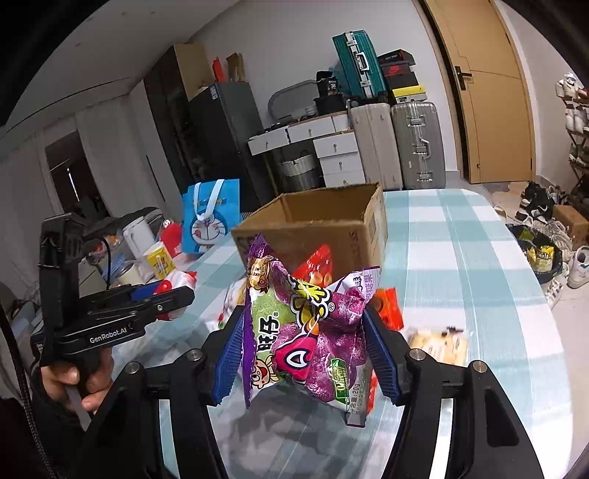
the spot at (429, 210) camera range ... 0.460 m
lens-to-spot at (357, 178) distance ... 1.893 m
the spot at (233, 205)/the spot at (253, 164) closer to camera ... the spot at (233, 205)
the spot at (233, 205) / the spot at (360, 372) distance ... 0.751 m
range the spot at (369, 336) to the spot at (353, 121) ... 1.909 m
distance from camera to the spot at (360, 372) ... 0.104 m
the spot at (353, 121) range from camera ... 1.587 m
